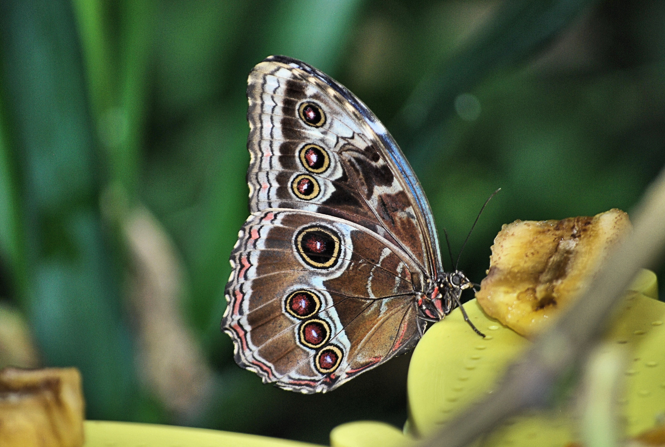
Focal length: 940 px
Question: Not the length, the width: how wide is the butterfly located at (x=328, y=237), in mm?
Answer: 47 millimetres

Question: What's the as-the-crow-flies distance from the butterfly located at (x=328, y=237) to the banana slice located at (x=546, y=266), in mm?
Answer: 67 millimetres

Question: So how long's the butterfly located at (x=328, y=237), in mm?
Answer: 75 millimetres

